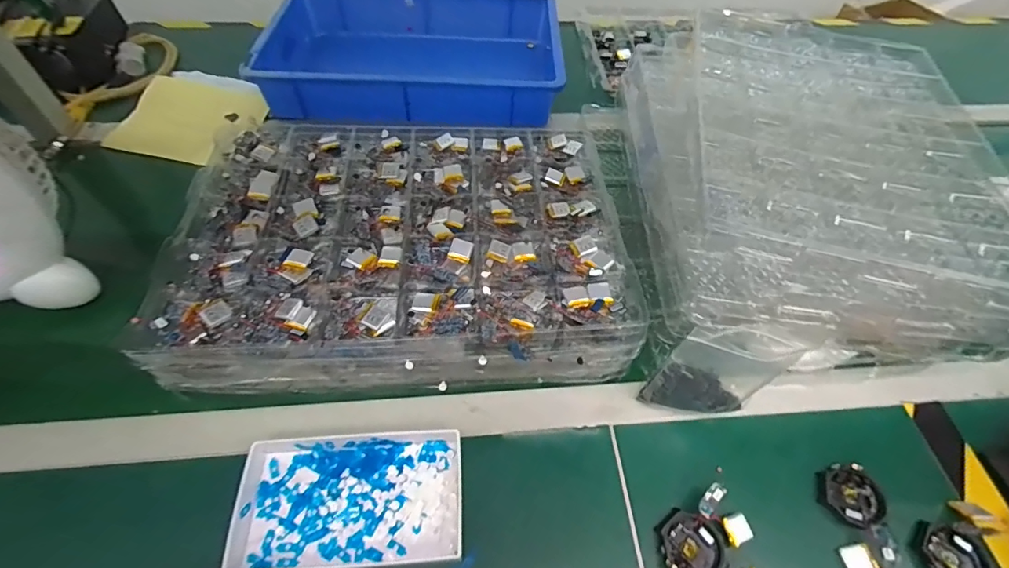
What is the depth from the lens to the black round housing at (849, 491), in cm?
41.6
